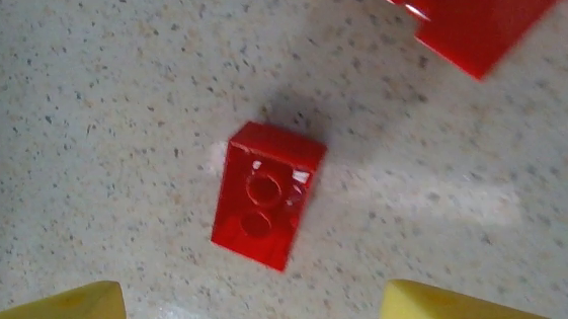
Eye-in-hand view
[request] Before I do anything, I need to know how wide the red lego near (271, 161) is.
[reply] ~1.2 inches
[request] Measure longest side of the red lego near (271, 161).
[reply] ~2.0 inches
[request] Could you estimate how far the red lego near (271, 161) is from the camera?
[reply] ~5.2 inches
